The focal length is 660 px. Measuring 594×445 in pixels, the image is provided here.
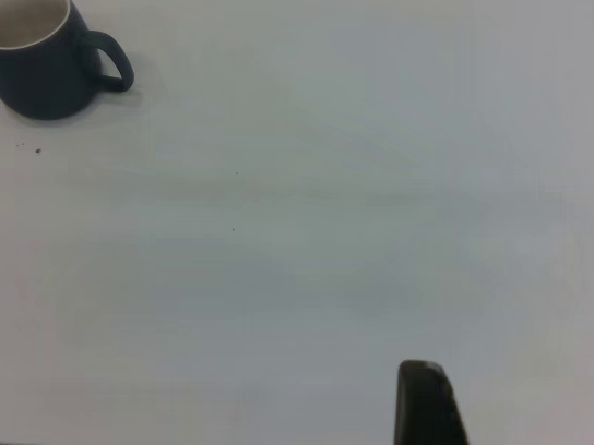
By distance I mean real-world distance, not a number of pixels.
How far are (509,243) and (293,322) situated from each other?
18.0cm

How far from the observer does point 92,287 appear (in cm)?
50.8

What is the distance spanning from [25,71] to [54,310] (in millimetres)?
192

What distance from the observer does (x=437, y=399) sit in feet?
0.352

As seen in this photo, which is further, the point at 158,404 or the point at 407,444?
the point at 158,404

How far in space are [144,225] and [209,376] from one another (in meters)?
0.138

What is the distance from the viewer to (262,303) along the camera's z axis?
0.499 m

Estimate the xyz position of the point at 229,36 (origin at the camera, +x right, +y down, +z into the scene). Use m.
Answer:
(-0.064, -0.178, 0.636)

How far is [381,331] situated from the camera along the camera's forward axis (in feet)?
1.599

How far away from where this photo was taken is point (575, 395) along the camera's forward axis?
462mm

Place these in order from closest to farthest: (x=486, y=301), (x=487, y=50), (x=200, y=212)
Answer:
1. (x=486, y=301)
2. (x=200, y=212)
3. (x=487, y=50)

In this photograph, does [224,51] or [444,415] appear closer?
[444,415]

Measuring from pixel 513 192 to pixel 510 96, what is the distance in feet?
0.332

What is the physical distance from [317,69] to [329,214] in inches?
6.13

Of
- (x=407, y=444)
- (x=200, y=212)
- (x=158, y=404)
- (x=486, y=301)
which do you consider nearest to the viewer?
(x=407, y=444)

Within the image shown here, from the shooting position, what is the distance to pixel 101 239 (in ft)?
1.734

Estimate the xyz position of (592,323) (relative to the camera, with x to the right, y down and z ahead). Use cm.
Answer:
(21.4, 7.3, 48.8)

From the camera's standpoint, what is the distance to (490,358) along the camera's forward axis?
1.561ft

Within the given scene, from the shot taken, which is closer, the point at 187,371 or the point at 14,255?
the point at 187,371

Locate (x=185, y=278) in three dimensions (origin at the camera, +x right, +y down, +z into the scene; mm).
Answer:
(-86, 43, 510)

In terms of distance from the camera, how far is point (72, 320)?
49.5 centimetres

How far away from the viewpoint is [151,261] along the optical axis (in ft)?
1.699

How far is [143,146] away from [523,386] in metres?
0.357
